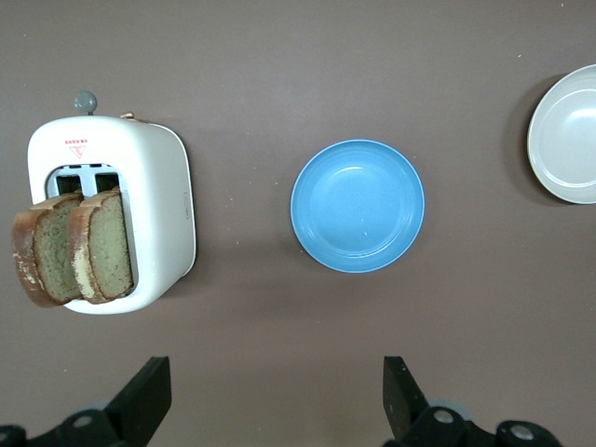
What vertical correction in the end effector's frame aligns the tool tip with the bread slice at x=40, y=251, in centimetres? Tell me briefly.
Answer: It's 2.5cm up.
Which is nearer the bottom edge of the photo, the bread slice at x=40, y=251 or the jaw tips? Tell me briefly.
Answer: The jaw tips are nearer the bottom of the photo than the bread slice at x=40, y=251.
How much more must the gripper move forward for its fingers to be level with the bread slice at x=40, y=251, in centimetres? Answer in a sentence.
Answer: Measured along the approach axis, the fingertips are short of the bread slice at x=40, y=251 by 16.8cm.
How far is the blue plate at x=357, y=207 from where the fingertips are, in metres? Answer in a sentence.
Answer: Distance from the claw tips to the blue plate at x=357, y=207 is estimated at 0.408m.
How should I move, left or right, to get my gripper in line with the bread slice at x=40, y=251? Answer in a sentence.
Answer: The side of the gripper that the bread slice at x=40, y=251 is on is the left.
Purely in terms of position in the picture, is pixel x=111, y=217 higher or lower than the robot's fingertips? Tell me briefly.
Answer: In the picture, pixel x=111, y=217 appears higher than the robot's fingertips.
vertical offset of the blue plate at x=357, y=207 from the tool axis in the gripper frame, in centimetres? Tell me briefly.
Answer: It's 5.9cm up.
